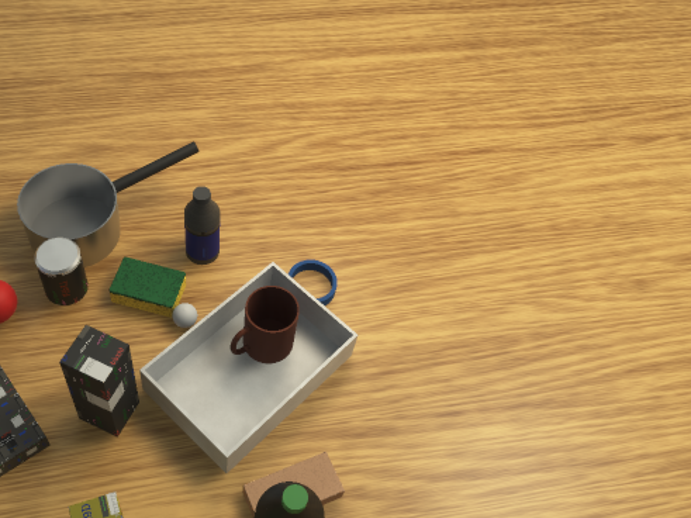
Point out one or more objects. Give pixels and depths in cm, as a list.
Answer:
- box (100, 379): 109.1 cm
- can (61, 270): 128.5 cm
- sponge (148, 286): 137.1 cm

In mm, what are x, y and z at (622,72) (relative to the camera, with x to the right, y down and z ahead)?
(649, -438, 1915)

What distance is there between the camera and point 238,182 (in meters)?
1.576

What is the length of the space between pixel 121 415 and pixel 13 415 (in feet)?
0.545

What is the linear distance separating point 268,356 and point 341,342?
0.132m

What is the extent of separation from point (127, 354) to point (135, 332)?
0.232m

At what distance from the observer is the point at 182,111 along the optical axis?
165.9 cm

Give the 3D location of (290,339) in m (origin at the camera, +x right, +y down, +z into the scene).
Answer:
(-0.092, 0.135, 1.329)

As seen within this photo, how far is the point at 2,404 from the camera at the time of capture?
1.221 m

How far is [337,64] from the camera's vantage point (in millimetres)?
1802

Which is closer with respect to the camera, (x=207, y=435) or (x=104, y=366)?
(x=104, y=366)

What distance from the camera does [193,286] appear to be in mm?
1430

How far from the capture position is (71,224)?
4.794ft

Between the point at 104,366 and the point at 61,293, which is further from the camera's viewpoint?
the point at 61,293

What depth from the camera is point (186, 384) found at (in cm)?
132.0

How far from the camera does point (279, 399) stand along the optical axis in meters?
1.331

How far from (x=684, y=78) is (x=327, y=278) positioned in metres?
1.055
